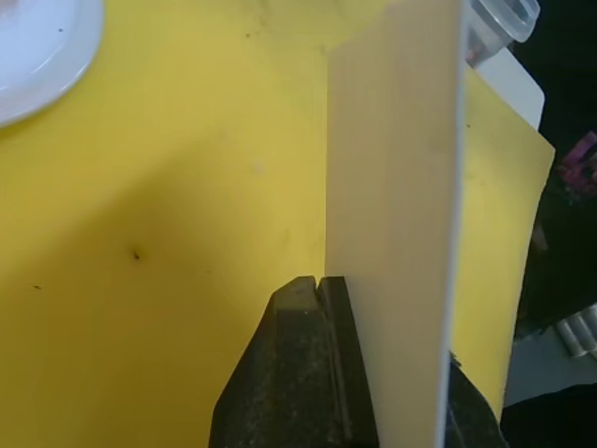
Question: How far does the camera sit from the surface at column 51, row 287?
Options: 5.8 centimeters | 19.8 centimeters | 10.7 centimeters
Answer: 10.7 centimeters

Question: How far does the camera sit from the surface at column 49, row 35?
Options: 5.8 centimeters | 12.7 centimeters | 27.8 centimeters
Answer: 12.7 centimeters

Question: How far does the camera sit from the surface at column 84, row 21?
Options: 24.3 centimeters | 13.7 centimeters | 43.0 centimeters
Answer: 13.7 centimeters

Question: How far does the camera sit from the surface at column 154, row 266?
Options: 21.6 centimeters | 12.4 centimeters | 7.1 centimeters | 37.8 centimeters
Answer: 12.4 centimeters

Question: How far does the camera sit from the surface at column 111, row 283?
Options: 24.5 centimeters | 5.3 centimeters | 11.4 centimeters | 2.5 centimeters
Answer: 11.4 centimeters

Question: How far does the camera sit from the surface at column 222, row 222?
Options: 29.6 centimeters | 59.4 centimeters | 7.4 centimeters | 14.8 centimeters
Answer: 14.8 centimeters

